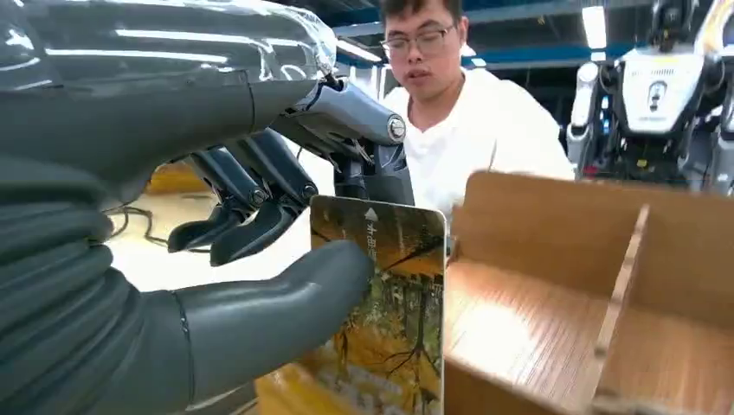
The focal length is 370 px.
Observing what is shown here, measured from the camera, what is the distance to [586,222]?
0.19 metres

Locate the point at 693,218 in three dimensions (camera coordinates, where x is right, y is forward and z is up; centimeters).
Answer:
(14.7, 16.9, -0.4)

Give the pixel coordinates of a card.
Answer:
(393, 328)

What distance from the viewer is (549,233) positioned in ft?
0.67

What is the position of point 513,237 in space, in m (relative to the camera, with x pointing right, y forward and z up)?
(0.082, 0.216, -0.016)

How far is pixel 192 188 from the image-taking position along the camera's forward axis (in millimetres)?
914

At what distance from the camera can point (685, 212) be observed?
0.558 ft

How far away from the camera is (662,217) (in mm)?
175

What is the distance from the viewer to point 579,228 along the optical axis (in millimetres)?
195

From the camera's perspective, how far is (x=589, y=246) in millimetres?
193

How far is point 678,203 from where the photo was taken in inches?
6.75
